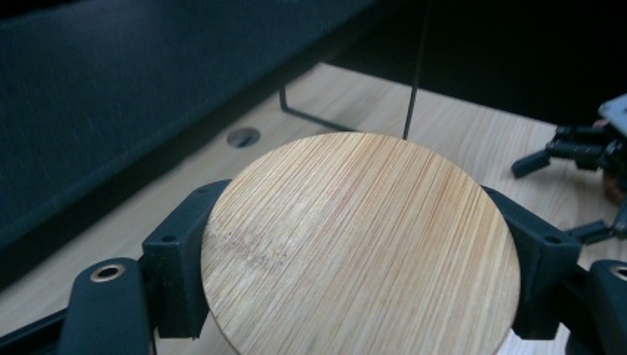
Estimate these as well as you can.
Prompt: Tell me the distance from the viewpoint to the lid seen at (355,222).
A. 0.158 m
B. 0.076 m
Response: B

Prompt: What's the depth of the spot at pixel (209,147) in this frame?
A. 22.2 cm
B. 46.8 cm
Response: B

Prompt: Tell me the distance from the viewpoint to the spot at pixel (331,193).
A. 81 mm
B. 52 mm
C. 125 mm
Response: A

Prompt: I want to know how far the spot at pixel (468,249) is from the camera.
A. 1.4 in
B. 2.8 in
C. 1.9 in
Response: B

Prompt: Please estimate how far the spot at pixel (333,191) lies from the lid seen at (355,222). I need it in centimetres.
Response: 1.0 cm.

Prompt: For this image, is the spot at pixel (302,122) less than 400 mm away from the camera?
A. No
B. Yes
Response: A

